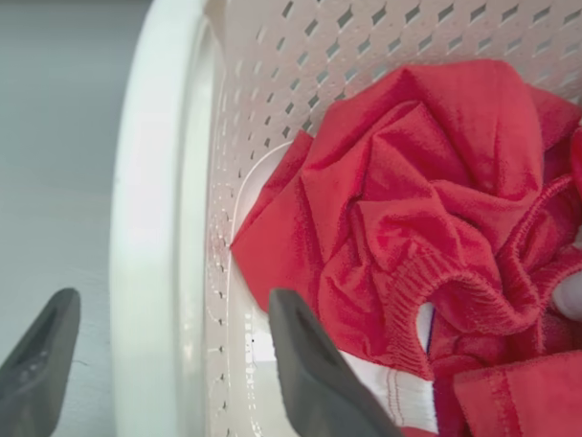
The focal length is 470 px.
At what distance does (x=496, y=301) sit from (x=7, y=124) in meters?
0.27

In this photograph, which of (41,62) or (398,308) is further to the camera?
(41,62)

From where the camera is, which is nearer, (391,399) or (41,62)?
(391,399)

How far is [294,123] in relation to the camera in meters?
0.22

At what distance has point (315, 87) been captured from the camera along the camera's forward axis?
8.13 inches

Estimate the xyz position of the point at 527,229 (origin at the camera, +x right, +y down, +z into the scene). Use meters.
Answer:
(0.093, 0.006, 0.214)

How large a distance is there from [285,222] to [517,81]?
10.2 cm

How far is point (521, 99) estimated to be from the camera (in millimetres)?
209

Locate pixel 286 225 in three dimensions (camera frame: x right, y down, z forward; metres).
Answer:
(-0.002, 0.003, 0.211)

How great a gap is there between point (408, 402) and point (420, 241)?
63mm

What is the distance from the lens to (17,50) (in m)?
0.28

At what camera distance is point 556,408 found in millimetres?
176

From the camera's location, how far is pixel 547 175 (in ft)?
0.74

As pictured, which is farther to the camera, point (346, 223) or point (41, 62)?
point (41, 62)

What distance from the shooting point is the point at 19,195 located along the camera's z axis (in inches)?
9.95

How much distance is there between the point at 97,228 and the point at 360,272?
151 millimetres

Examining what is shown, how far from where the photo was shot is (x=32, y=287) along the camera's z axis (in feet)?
0.78

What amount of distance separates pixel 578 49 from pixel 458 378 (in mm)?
136

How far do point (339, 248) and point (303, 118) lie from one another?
2.35 inches

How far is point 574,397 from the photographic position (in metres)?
0.18

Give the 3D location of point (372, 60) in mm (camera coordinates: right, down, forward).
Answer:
(31, -61, 207)
